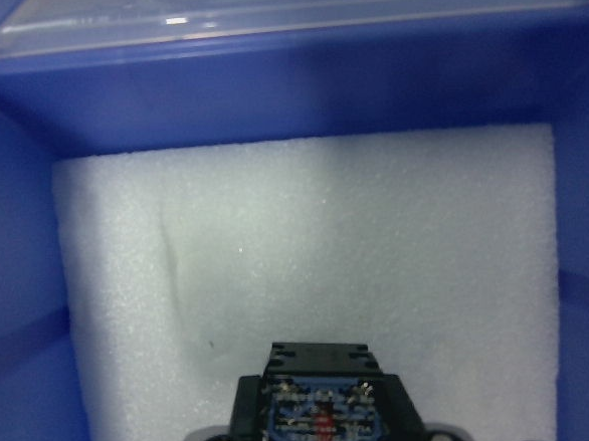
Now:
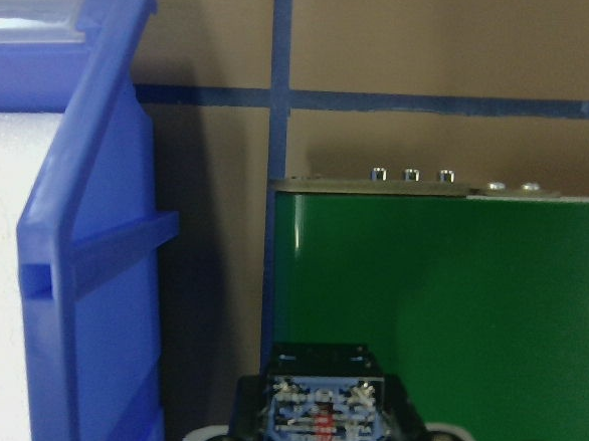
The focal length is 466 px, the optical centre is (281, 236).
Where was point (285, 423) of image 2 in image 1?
moved
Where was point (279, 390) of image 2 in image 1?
moved
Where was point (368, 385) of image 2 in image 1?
moved
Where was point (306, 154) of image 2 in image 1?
out of view
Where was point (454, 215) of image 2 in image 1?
out of view
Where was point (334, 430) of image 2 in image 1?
moved
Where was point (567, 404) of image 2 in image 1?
out of view
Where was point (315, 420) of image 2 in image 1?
moved
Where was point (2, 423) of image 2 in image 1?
out of view
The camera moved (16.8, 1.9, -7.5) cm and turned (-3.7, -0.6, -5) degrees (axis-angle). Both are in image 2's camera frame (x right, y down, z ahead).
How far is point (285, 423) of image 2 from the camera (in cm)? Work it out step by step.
Same point in image 1: it moved, so can't triangulate
Estimated depth ≈ 13.6 cm
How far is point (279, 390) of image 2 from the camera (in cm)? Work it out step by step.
Same point in image 1: it moved, so can't triangulate
Estimated depth ≈ 14.1 cm
